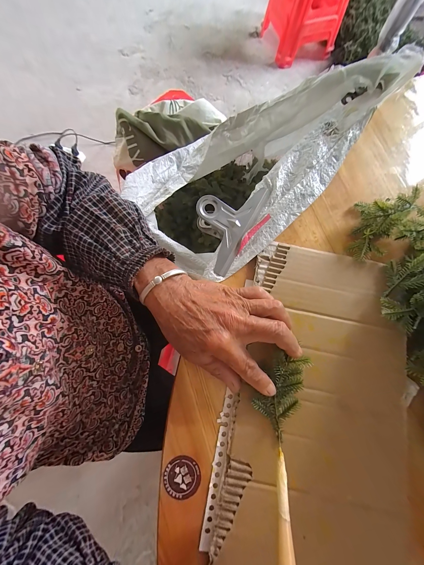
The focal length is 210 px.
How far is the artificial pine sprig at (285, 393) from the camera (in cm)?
19.7
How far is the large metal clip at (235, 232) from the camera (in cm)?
25.9
